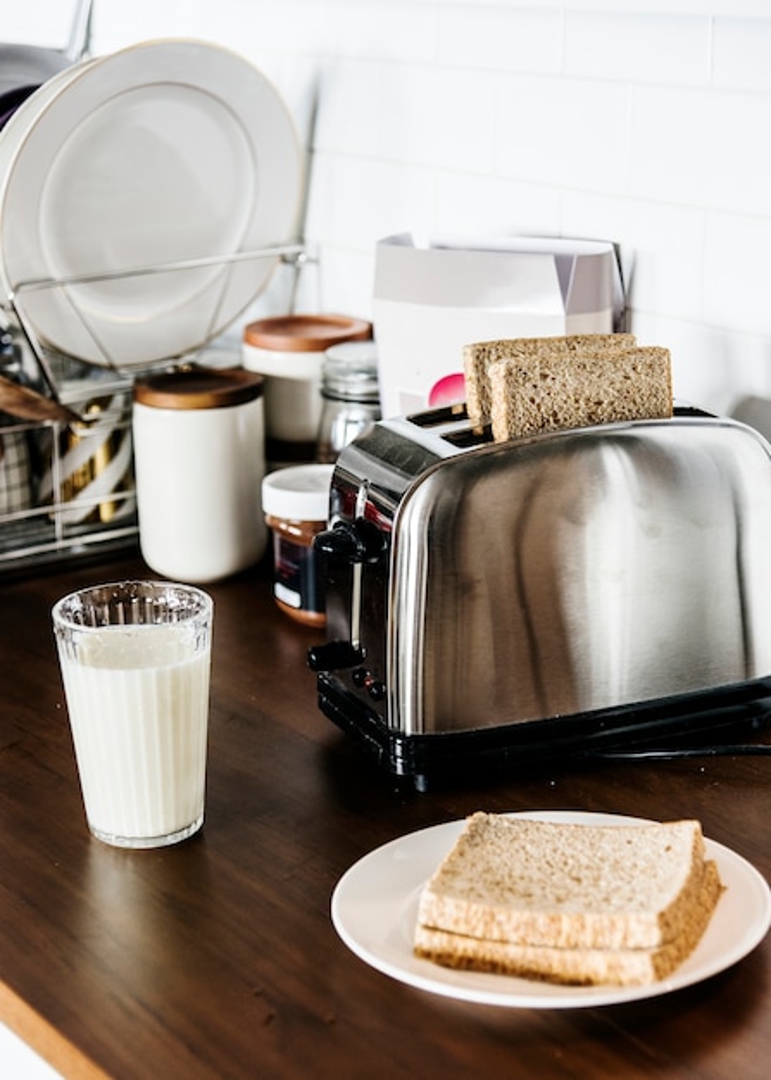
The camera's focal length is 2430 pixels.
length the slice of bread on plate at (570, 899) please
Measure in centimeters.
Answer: 13.3
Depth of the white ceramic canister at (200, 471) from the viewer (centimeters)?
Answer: 153.3
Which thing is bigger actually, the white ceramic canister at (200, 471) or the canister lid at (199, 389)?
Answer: white ceramic canister
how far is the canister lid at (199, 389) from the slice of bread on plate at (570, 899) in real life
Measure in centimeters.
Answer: 56.3
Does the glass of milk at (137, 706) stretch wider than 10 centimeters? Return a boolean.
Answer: False
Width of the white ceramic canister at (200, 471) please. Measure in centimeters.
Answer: 8.1
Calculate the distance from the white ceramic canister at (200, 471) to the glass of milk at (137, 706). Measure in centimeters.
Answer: 37.1
